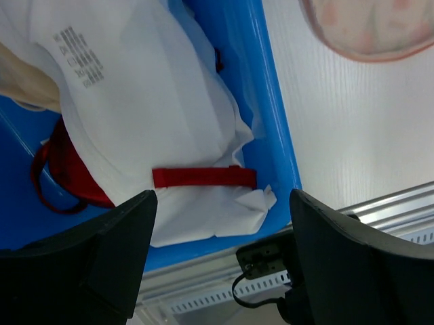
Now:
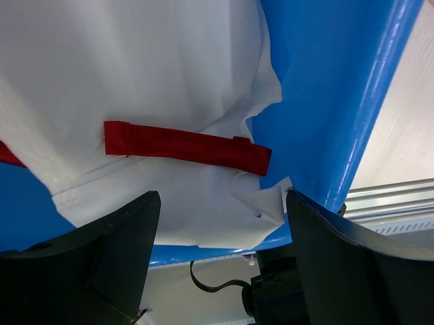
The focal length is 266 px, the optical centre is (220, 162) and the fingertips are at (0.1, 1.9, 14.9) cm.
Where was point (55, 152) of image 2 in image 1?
[129, 193]
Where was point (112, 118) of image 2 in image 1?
[156, 167]
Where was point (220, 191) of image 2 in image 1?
[226, 200]
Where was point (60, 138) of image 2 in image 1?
[131, 184]
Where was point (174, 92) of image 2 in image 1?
[189, 146]
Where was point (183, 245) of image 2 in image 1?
[207, 238]
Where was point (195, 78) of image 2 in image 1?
[199, 136]
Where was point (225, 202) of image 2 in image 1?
[230, 206]
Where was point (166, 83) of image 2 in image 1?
[184, 142]
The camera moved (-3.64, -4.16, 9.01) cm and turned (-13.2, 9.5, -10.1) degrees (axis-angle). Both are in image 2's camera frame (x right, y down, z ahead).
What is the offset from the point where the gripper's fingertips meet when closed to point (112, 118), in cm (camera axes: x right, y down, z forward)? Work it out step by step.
In image 1: (156, 167)
Lens distortion: small
Without the rotation = (156, 167) rotated by (13.2, -9.5, 10.1) degrees = (110, 87)
Shift in y = 87 - 118 = -31 px
Pixels from centre = 87 - 162 = -75 px
Depth = (focal length * move down - pixels from centre * move ahead) / shift = (266 * (-4.16) - (-75) * 9.01) / (-31) = (-1106.56 - (-675.75)) / (-31) = -430.81 / (-31) = 13.9 cm
Right of the camera = (x - centre x) * depth / focal length = (112 - 220) * 13.9 / 266 = -5.6 cm
Down from the camera = (y - centre y) * depth / focal length = (118 - 162) * 13.9 / 266 = -2.3 cm
Offset = (right, down, depth) - fingertips = (-5.6, -2.3, 13.9) - (0.1, 1.9, 14.9) = (-5.7, -4.2, -1.0) cm
Is that point where the fingertips would close? no
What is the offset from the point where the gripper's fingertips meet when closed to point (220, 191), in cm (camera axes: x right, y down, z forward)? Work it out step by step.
In image 1: (226, 200)
Lens distortion: small
Without the rotation = (226, 200) rotated by (13.2, -9.5, 10.1) degrees = (180, 135)
Shift in y = 135 - 191 = -56 px
Pixels from centre = 135 - 162 = -27 px
Depth = (focal length * move down - pixels from centre * move ahead) / shift = (266 * (-4.16) - (-27) * 9.01) / (-56) = (-1106.56 - (-243.27)) / (-56) = -863.29 / (-56) = 15.4 cm
Right of the camera = (x - centre x) * depth / focal length = (220 - 220) * 15.4 / 266 = 0.0 cm
Down from the camera = (y - centre y) * depth / focal length = (191 - 162) * 15.4 / 266 = 1.7 cm
Offset = (right, down, depth) - fingertips = (0.0, 1.7, 15.4) - (0.1, 1.9, 14.9) = (-0.1, -0.2, 0.5) cm
Is that point where the fingertips would close? maybe
